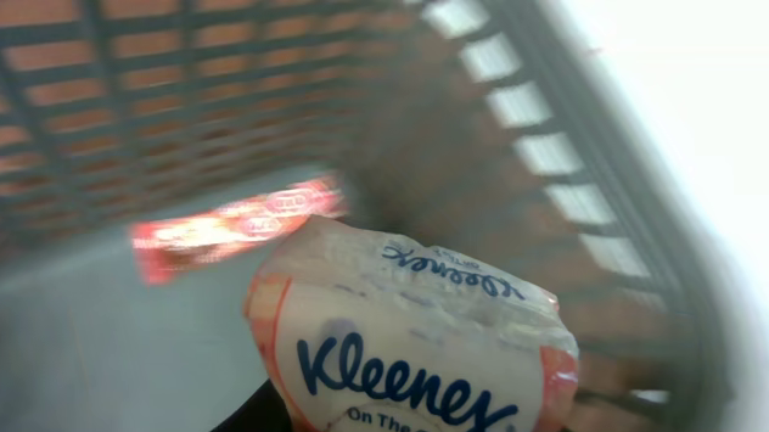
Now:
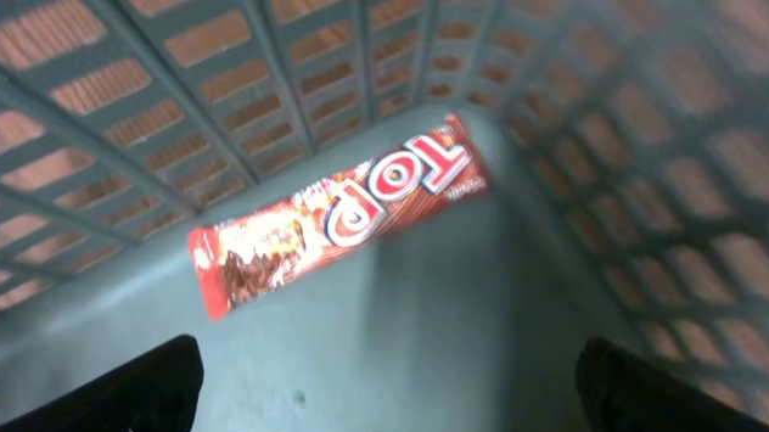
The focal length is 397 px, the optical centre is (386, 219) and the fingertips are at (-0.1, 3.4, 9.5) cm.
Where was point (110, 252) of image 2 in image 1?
[74, 230]
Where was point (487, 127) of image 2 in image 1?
[347, 182]
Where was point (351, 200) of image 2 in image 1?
[257, 214]
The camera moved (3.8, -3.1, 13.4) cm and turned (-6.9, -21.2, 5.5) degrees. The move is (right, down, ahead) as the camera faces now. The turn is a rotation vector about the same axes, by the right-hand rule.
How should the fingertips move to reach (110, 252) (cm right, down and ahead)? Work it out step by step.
Same point in image 1: (74, 230)
Lens distortion: small
With the camera's turn undone = (74, 230) rotated by (6.9, 21.2, -5.5) degrees = (265, 202)
Shift in x = 265 - 110 = 155 px
Pixels from centre = 265 - 386 = -121 px
Depth = (focal length * move right - pixels from centre * move ahead) / shift = (397 * 3.8 - (-121) * 13.4) / 155 = (1508.6 - (-1621.4)) / 155 = 3130 / 155 = 20.2 cm
Right of the camera ~ -14.2 cm
Down from the camera ~ 1.7 cm
Offset = (right, down, depth) - fingertips = (-14.2, 1.7, 20.2) - (-0.1, 3.4, 9.5) = (-14.1, -1.7, 10.7) cm
Between the fingers? no
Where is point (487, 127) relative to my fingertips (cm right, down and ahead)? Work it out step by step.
Same point in image 1: (347, 182)
Lens distortion: small
With the camera's turn undone = (347, 182) rotated by (6.9, 21.2, -5.5) degrees = (491, 127)
Shift in x = 491 - 487 = 4 px, too small to triangulate
Depth ~ 23.6 cm
Right of the camera = (x - centre x) * depth / focal length = (487 - 386) * 23.6 / 397 = 6.0 cm
Down from the camera = (y - centre y) * depth / focal length = (127 - 219) * 23.6 / 397 = -5.5 cm
Offset = (right, down, depth) - fingertips = (6.0, -5.5, 23.6) - (-0.1, 3.4, 9.5) = (6.1, -8.9, 14.1) cm
Between the fingers? no
